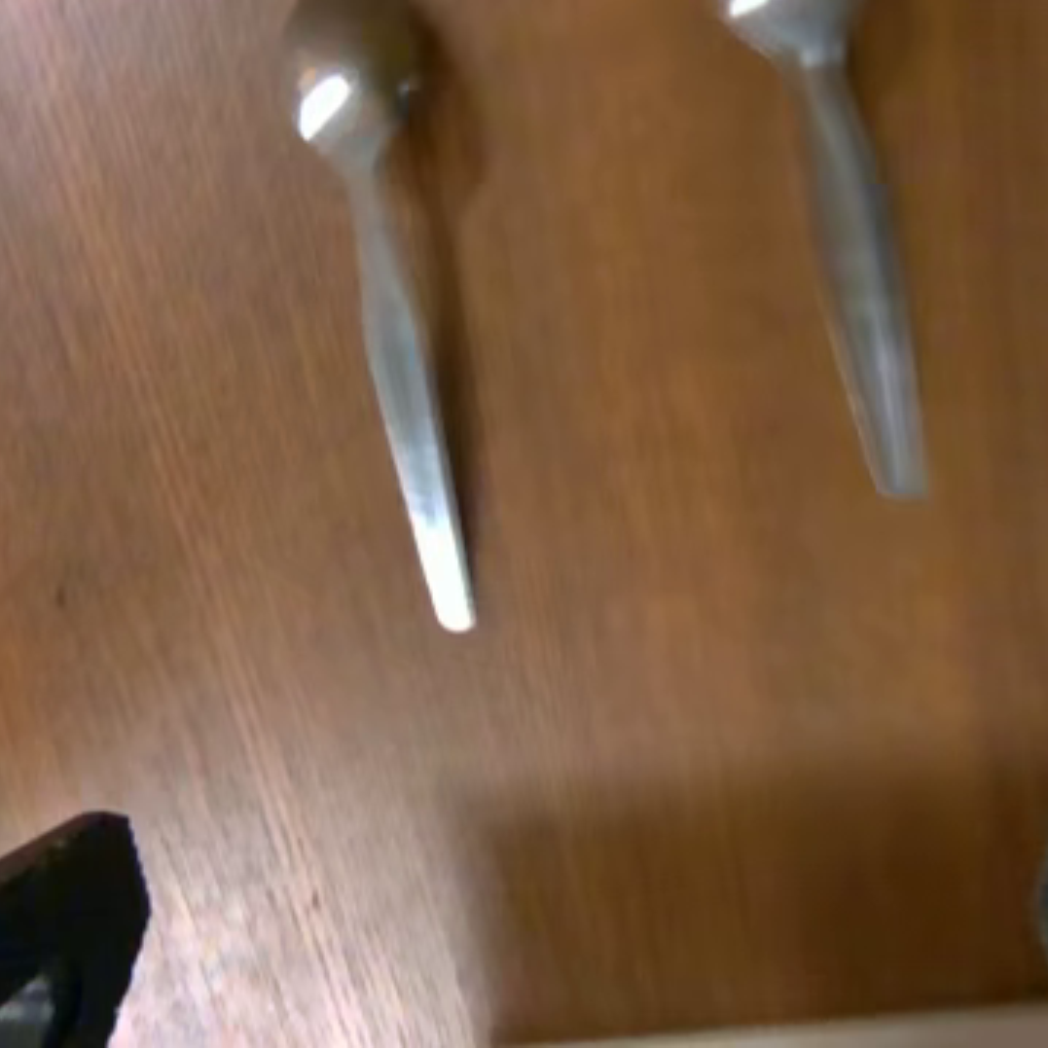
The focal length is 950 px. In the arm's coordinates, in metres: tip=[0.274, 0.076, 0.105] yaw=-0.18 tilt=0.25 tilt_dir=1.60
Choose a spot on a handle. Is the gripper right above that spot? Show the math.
Handle: pixel (392, 322)
Spot straight below the gripper: (622, 568)
Error right in the image ~ -0.049 m
Error up in the image ~ 0.052 m
Image right, in the arm's axes = (cos(yaw), sin(yaw)) = (cos(-0.18), sin(-0.18)) = (0.984, -0.179)
Image up, in the arm's axes = (-sin(yaw), cos(yaw)) = (0.179, 0.984)
Move = error right * image right + error up * image up = -0.049 * (0.984, -0.179) + 0.052 * (0.179, 0.984) = (-0.039, 0.060) m
Target = tip + move = (0.274, 0.076) + (-0.039, 0.060) = (0.235, 0.136) m
Length of the move = sqrt((-0.039)**2 + 0.060**2) = 0.072 m
Lined up (within 0.02 m)? 0.072 >= 0.02, so no
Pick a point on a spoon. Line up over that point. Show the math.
Spoon: pixel (351, 39)
Spot straight below the gripper: (622, 568)
Error right in the image ~ -0.053 m
Error up in the image ~ 0.105 m
Image right, in the arm's axes = (cos(yaw), sin(yaw)) = (cos(-0.18), sin(-0.18)) = (0.984, -0.179)
Image up, in the arm's axes = (-sin(yaw), cos(yaw)) = (0.179, 0.984)
Move = error right * image right + error up * image up = -0.053 * (0.984, -0.179) + 0.105 * (0.179, 0.984) = (-0.033, 0.113) m
Target = tip + move = (0.274, 0.076) + (-0.033, 0.113) = (0.241, 0.189) m
Length of the move = sqrt((-0.033)**2 + 0.113**2) = 0.118 m
Lined up before the move (within 0.02 m)? 0.118 >= 0.02, so no
